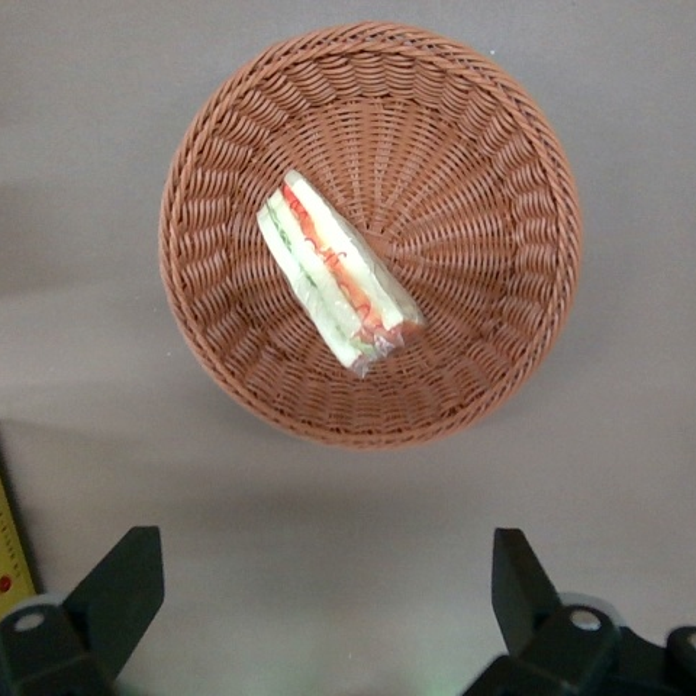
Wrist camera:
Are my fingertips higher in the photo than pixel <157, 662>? Yes.
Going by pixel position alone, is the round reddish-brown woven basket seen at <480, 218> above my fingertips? Yes.
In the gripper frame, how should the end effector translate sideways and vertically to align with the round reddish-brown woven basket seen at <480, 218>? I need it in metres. The in-plane displacement from the gripper axis to the round reddish-brown woven basket seen at <480, 218> amounts to 0.093 m to the right and 0.110 m up.
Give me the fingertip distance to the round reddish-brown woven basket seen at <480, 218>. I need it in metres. About 0.309 m from the round reddish-brown woven basket seen at <480, 218>.
